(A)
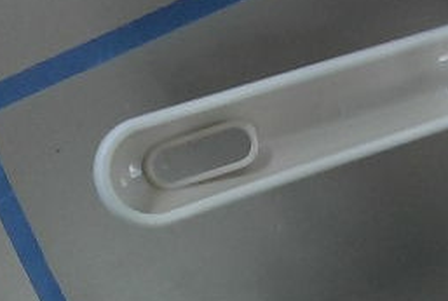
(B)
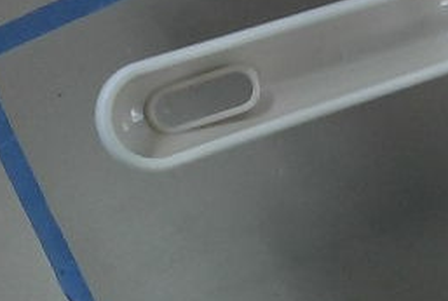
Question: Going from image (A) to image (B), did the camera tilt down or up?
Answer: Down.

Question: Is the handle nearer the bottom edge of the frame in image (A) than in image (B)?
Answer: Yes.

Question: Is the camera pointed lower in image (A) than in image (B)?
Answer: No.

